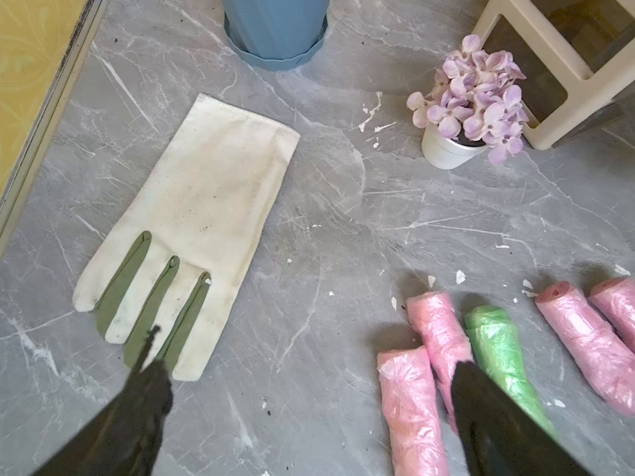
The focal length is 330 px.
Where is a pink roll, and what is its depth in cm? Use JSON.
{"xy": [420, 461], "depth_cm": 24.0}
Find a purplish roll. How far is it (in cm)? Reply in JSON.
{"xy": [617, 375], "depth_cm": 27.1}
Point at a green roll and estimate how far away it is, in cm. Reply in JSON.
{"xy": [489, 327], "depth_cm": 27.9}
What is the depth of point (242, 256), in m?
0.318
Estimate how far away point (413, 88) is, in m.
0.411
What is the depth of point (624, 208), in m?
0.358
